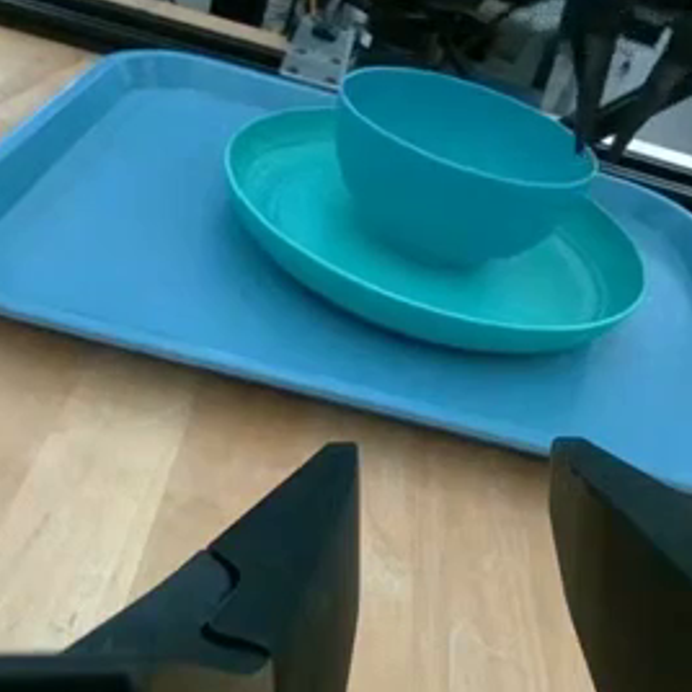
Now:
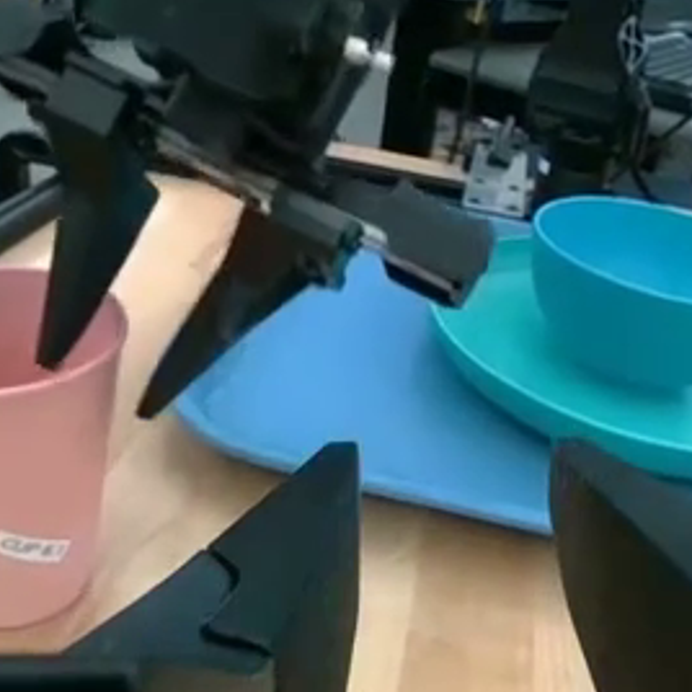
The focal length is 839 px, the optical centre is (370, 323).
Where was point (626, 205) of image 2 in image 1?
[434, 78]
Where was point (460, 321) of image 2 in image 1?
[259, 188]
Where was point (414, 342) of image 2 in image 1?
[207, 205]
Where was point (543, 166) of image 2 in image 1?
[366, 39]
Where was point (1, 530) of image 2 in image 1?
out of view
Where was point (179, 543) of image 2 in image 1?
out of view
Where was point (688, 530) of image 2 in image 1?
on the gripper
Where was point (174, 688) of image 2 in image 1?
on the gripper
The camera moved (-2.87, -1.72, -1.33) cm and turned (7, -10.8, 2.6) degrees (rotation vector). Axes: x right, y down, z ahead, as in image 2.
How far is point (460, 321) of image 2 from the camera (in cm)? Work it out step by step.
Match in image 1: (259, 188)
Lens distortion: small
Without the rotation = (259, 188) rotated by (-7, 10.8, -2.6) degrees = (415, 294)
Shift in x = 415 - 460 = -45 px
Pixels from centre = 415 - 370 = 45 px
Depth = (focal length · move right - pixels from centre · move ahead) / shift = (839 · (-2.87) - 45 · (-1.33)) / (-45) = (-2407.93 - (-59.85)) / (-45) = -2348.08 / (-45) = 52.2 cm
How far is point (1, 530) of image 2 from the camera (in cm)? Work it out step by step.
Match in image 1: out of view, so can't triangulate
Depth by eye ≈ 26.6 cm
